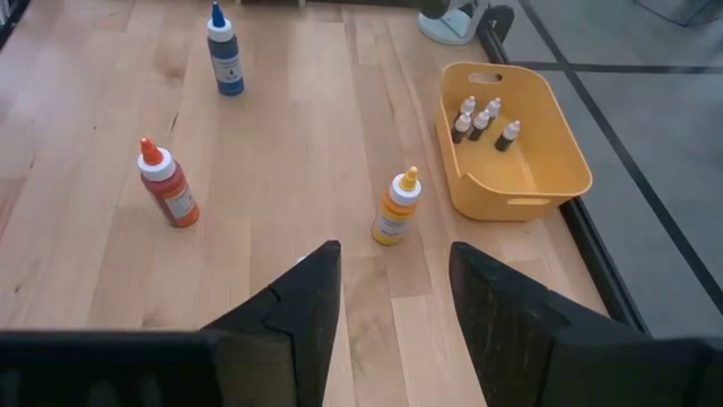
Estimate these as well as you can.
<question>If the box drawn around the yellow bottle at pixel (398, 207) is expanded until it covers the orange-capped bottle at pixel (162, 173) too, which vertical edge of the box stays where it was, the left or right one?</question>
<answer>right</answer>
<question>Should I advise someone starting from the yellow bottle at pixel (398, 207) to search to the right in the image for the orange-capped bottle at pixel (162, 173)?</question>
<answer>no</answer>
